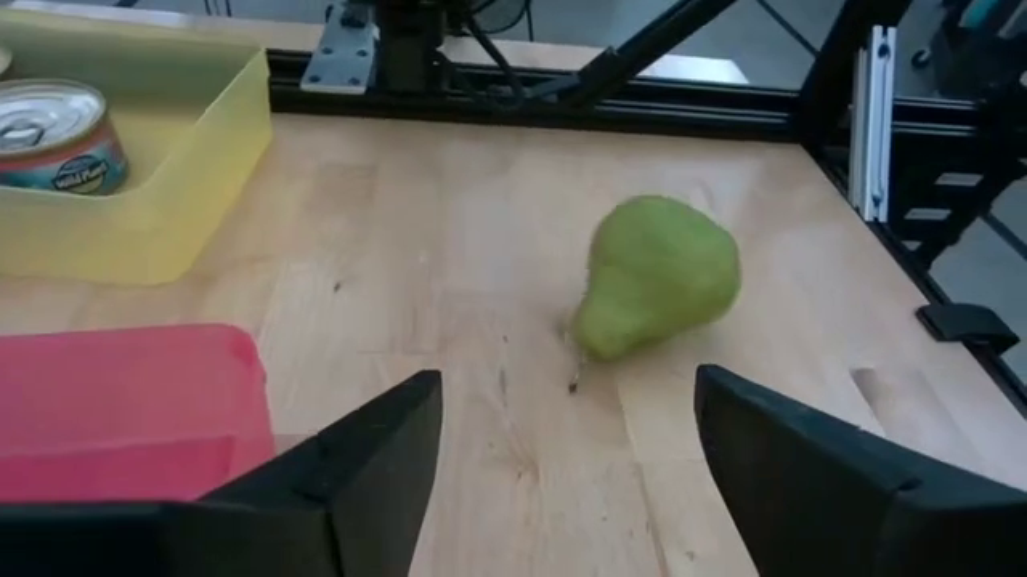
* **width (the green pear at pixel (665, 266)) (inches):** 3.1
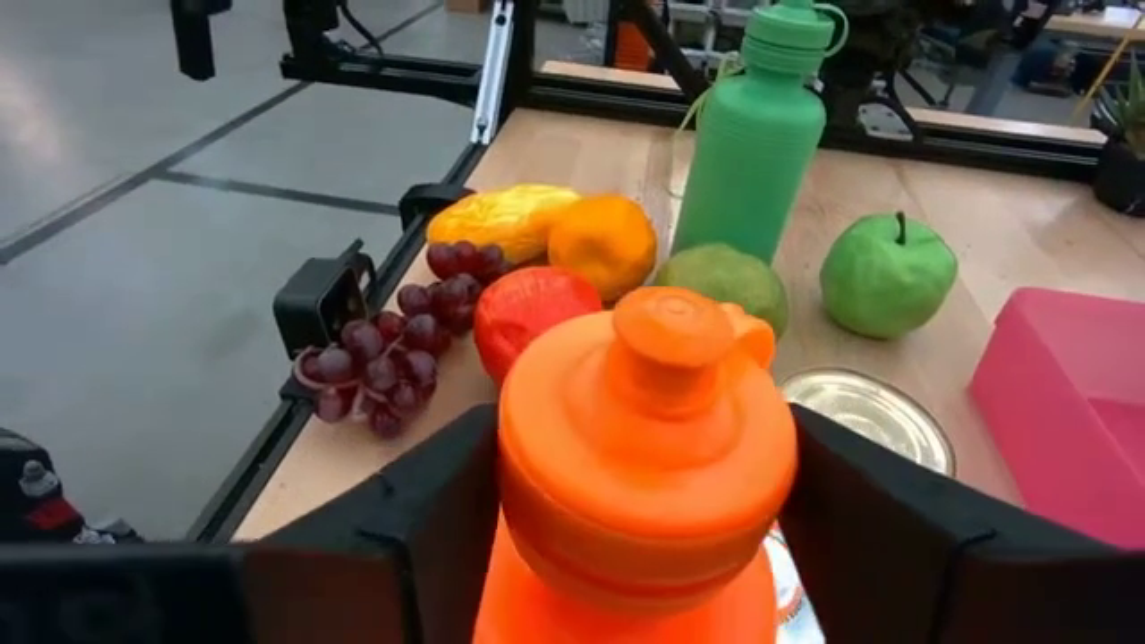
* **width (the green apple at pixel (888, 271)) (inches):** 2.9
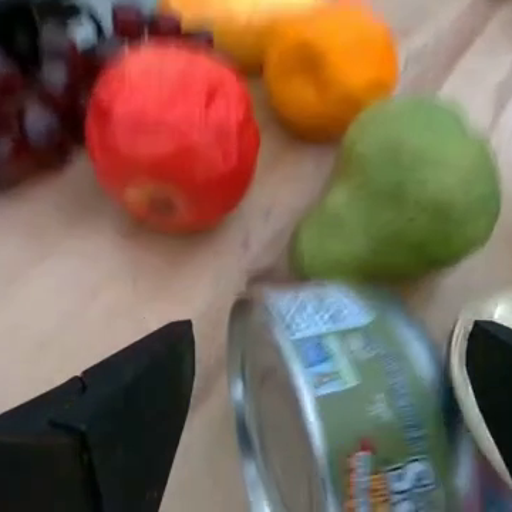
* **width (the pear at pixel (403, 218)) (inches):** 2.6
